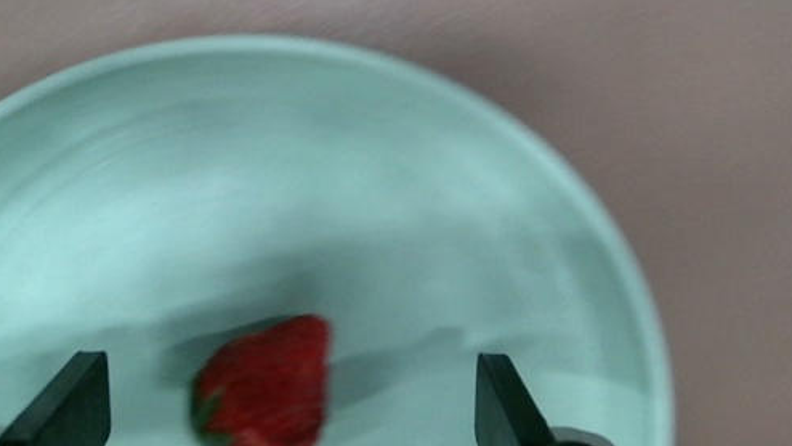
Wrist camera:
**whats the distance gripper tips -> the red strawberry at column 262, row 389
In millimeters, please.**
roughly 23 millimeters

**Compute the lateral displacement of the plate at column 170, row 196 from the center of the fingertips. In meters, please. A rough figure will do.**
Roughly 0.03 meters left for the plate at column 170, row 196.

